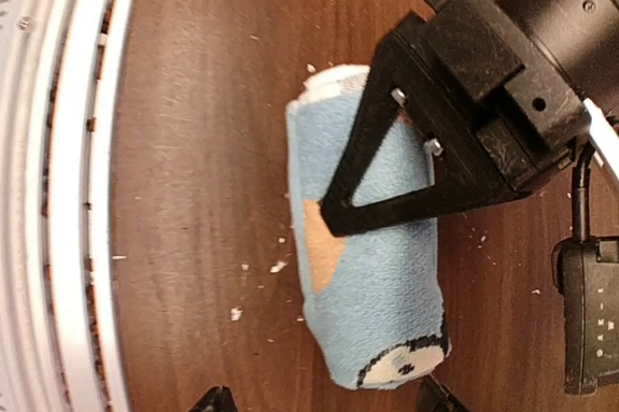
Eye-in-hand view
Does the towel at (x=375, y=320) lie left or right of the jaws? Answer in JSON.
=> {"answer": "right"}
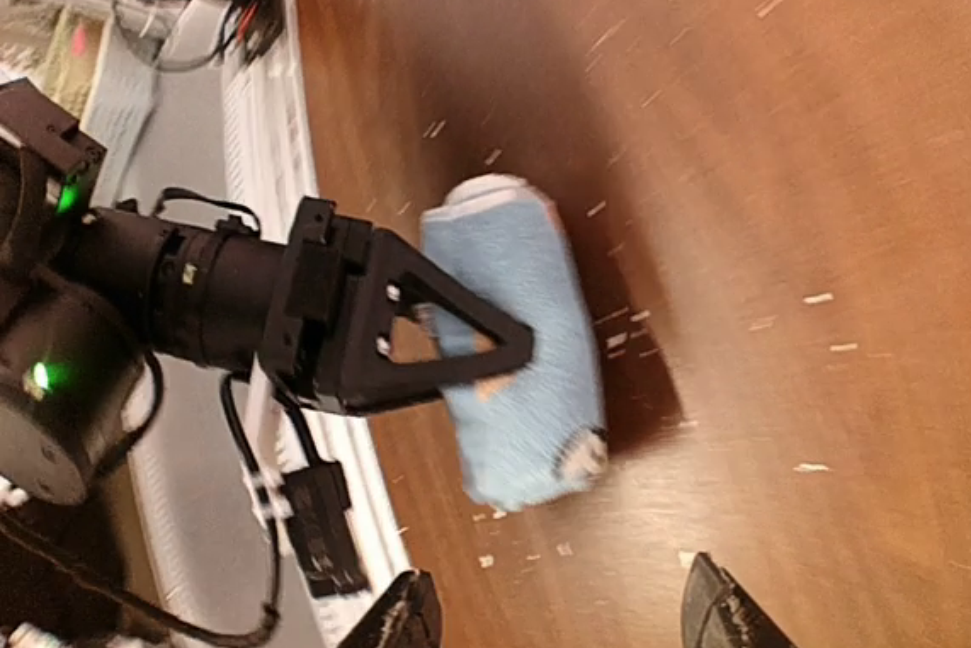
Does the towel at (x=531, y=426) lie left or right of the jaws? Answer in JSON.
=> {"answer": "left"}
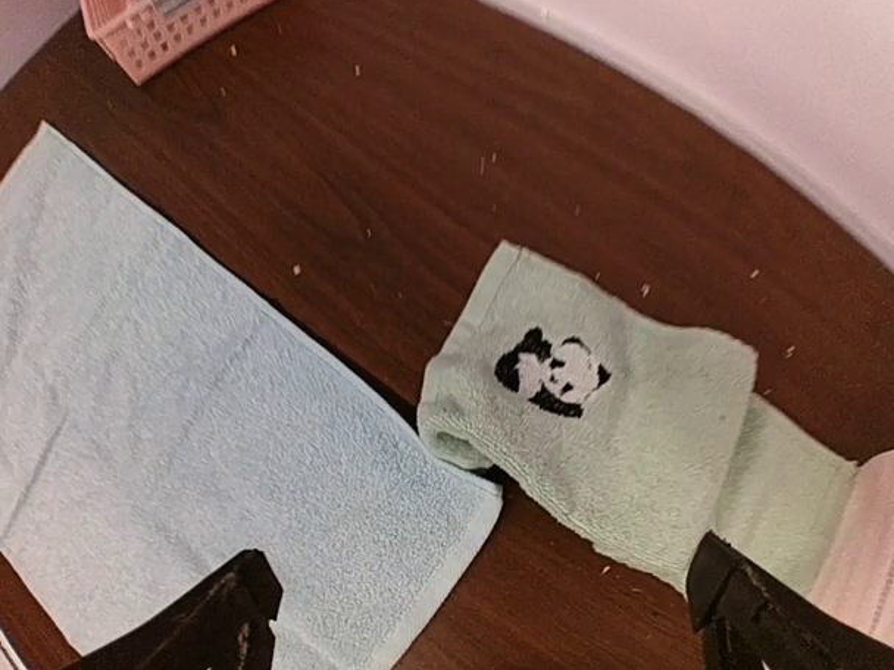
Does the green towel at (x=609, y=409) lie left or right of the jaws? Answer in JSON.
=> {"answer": "right"}
